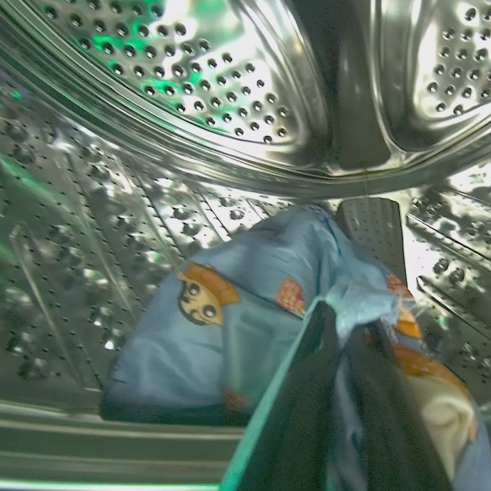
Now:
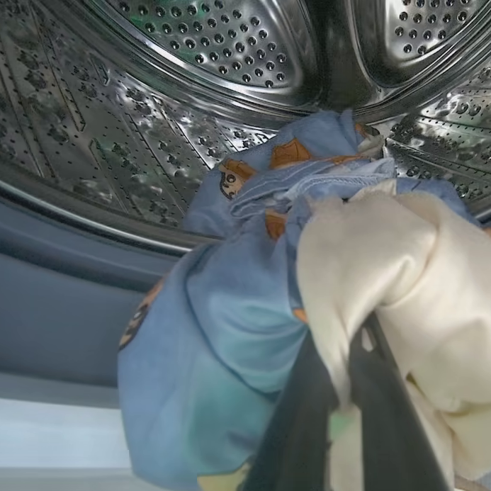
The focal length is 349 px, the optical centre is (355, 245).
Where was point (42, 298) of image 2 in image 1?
out of view
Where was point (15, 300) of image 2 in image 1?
out of view
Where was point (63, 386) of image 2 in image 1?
out of view
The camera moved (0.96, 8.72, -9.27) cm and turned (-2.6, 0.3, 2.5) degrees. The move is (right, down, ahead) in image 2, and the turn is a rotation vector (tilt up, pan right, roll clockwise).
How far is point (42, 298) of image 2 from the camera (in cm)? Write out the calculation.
Match in image 1: out of view, so can't triangulate
Depth by eye ≈ 14.8 cm
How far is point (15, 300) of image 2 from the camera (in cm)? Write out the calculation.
Match in image 1: out of view, so can't triangulate
Depth by eye ≈ 13.9 cm
